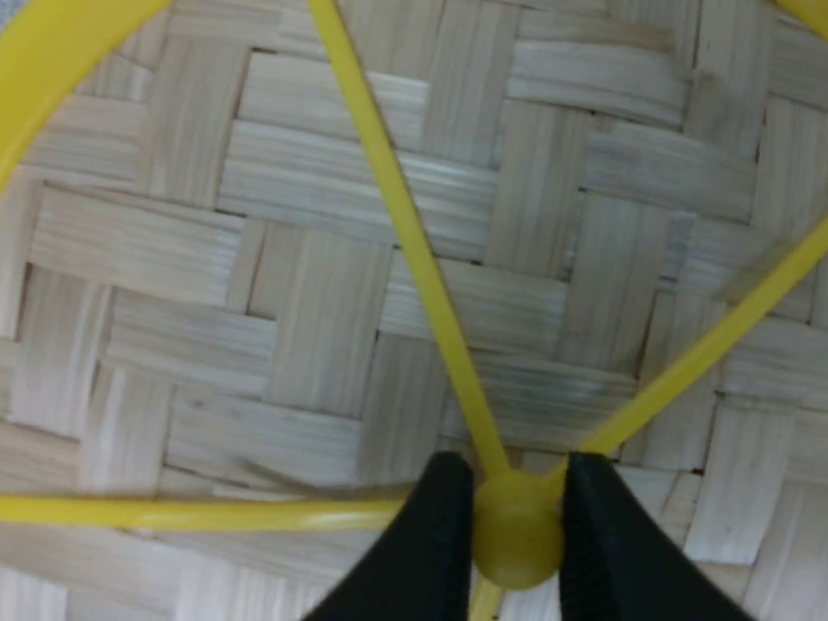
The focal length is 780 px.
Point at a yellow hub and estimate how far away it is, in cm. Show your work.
Position in the image: (518, 529)
Edge pixels: (517, 471), (517, 589)
Span in pixels = 589 - 471 = 118 px
True span ≈ 1.7 cm
Distance from the camera = focal length × true span / span in pixels = 780 × 1.7 / 118 = 11.2 cm
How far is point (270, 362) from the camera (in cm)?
12.8
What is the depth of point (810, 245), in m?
0.133
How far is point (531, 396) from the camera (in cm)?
12.7
